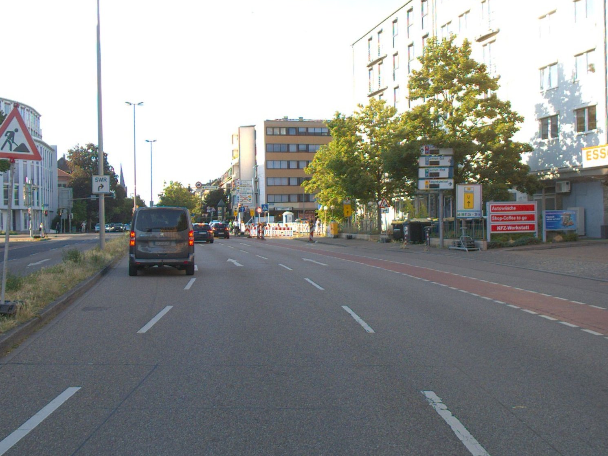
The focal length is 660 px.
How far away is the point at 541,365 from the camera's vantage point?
279 inches

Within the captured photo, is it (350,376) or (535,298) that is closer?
(350,376)

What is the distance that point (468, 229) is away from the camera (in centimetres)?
3690

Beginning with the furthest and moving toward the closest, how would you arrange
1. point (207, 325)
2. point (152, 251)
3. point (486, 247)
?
point (486, 247) > point (152, 251) > point (207, 325)

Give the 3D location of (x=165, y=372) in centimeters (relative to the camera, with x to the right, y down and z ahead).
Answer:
(-141, 140, 666)

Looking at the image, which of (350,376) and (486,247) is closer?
(350,376)

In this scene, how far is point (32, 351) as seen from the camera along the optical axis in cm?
764

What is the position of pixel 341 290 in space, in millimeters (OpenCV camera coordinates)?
(827, 1316, 14719)

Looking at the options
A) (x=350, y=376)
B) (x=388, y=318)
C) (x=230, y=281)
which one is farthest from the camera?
(x=230, y=281)

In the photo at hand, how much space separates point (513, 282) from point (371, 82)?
46.9 m

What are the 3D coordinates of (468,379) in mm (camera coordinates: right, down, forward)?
(1602, 1410, 6505)

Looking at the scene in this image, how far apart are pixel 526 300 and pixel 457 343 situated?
16.9ft

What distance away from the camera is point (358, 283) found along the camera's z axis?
16.4 m

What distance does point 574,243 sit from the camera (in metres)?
31.3

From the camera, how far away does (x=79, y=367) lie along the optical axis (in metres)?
6.82

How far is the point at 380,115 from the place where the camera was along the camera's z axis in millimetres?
48970

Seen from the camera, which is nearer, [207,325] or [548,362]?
[548,362]

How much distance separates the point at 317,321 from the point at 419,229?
31283 millimetres

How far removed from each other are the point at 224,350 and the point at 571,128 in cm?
3279

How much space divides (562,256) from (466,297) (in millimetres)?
13007

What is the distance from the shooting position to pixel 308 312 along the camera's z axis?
36.8ft

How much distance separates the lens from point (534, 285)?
16270 mm

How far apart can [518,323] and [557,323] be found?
2.01 ft
